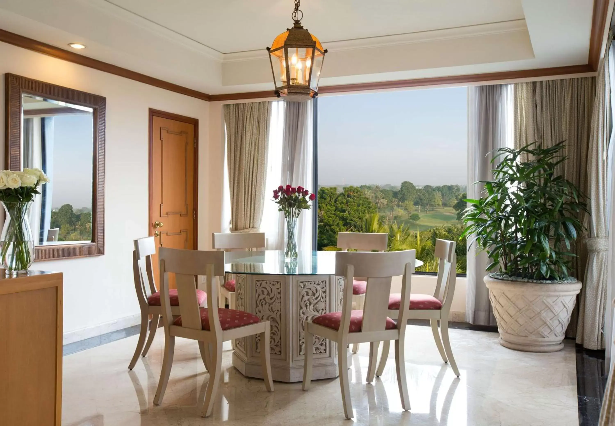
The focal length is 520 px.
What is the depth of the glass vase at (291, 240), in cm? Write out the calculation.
Edge pixels: (291, 217), (291, 258)
True size ≈ 32.2 cm
Size in pixels = 258 − 217 = 41 px
Distance = focal length × true size / size in pixels = 520 × 32.2 / 41 = 408.4 cm
